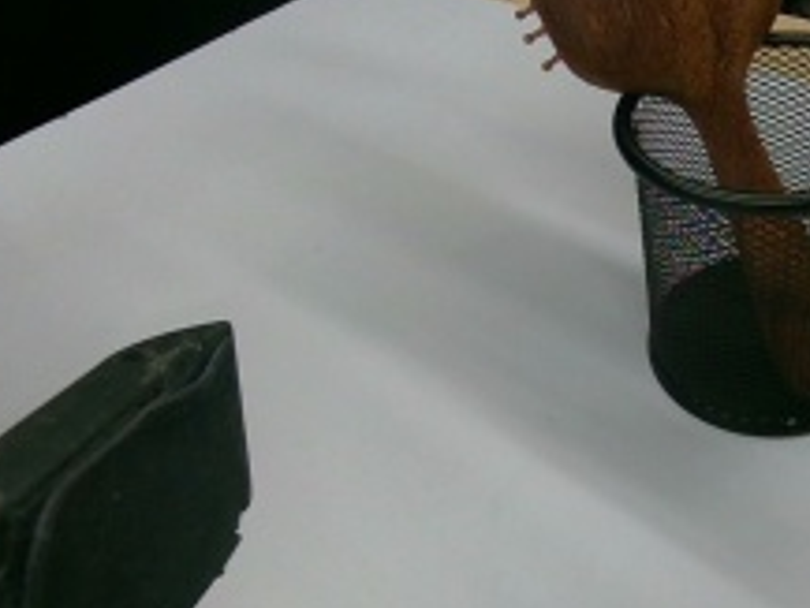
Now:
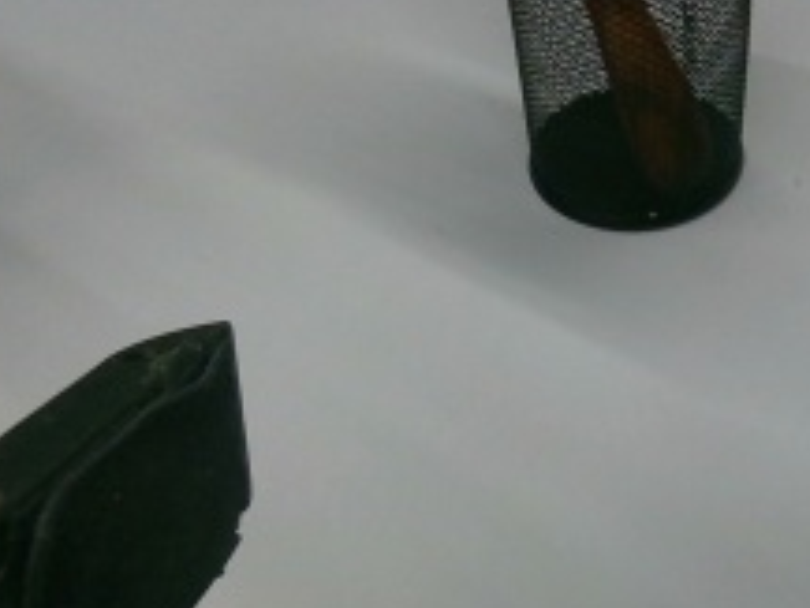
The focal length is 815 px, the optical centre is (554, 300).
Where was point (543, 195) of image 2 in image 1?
[666, 387]
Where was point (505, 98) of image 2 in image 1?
[626, 266]
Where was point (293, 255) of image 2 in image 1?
[397, 445]
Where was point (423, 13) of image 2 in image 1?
[530, 157]
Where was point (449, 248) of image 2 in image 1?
[564, 446]
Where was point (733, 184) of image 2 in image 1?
out of view
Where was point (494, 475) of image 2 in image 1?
out of view
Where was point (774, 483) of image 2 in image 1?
out of view
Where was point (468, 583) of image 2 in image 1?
out of view
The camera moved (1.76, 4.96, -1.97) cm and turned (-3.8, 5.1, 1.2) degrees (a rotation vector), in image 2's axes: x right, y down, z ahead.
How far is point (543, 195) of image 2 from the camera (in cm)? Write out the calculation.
In image 1: (666, 387)
Lens distortion: small
Corrected for the turn = (666, 387) rotated by (3.8, -5.1, -1.2) degrees = (594, 331)
Disparity in y = 331 - 195 = 136 px
Pixels from centre = 331 - 300 = 31 px
Depth = (focal length × move down - pixels from centre × move ahead) / disparity = (815 × 4.96 - 31 × (-1.97)) / 136 = (4042.4 - (-61.07)) / 136 = 4103.47 / 136 = 30.2 cm
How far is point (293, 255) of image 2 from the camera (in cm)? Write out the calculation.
In image 1: (397, 445)
Lens distortion: small
Corrected for the turn = (397, 445) rotated by (3.8, -5.1, -1.2) degrees = (325, 396)
Disparity in y = 396 - 255 = 141 px
Pixels from centre = 396 - 300 = 96 px
Depth = (focal length × move down - pixels from centre × move ahead) / disparity = (815 × 4.96 - 96 × (-1.97)) / 141 = (4042.4 - (-189.12)) / 141 = 4231.52 / 141 = 30.0 cm
